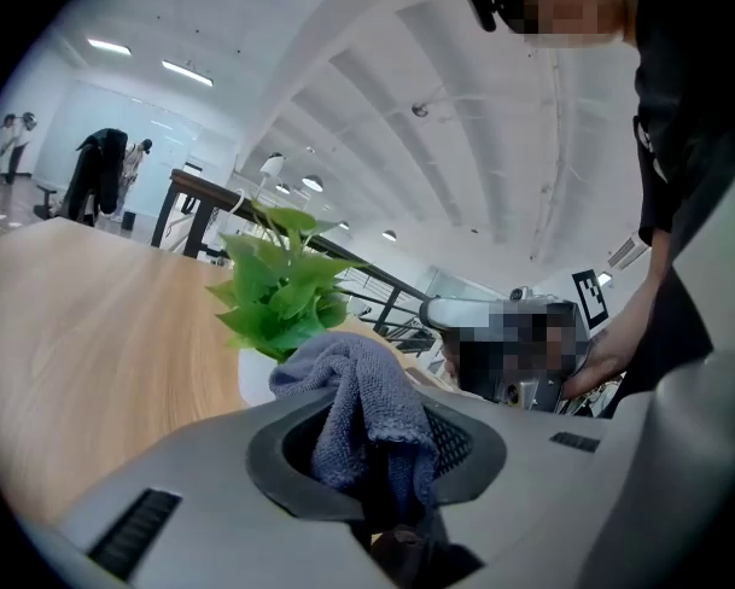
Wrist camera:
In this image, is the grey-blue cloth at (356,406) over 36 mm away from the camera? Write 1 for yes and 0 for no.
1
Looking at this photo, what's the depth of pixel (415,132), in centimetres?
251.5
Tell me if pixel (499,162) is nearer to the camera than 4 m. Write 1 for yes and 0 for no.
1
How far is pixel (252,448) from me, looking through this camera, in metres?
0.043
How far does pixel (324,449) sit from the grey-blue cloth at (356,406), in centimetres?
2.4
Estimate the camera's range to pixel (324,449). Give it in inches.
2.4
